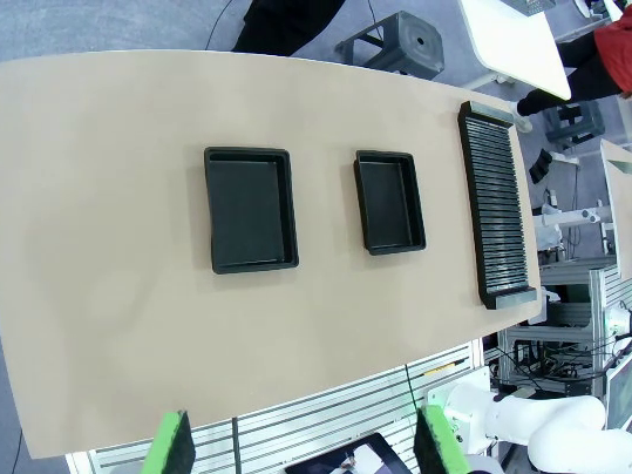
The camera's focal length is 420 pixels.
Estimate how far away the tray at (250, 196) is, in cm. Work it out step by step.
Actual size: about 13.3 cm
Opposite edges: (210, 211), (293, 204)
Apparent size = sqrt((293 - 210)^2 + (211 - 204)^2) = 83 px
Distance from the camera = focal length * actual size / apparent size = 420 * 13.3 / 83 = 67.3 cm
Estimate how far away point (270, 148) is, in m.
0.672
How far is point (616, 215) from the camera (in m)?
1.355
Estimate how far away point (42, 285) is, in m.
0.506
